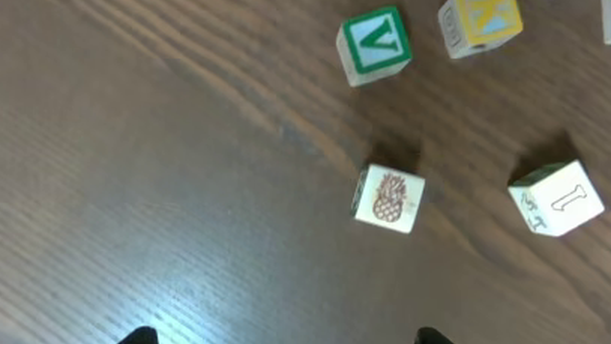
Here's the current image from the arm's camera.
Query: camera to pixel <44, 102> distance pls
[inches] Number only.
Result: 11.1
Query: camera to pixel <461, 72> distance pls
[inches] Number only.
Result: 11.4
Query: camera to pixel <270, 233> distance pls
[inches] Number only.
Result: 11.2
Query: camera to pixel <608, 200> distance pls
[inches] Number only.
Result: 11.4
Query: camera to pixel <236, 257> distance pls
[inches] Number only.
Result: 11.1
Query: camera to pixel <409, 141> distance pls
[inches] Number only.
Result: 11.3
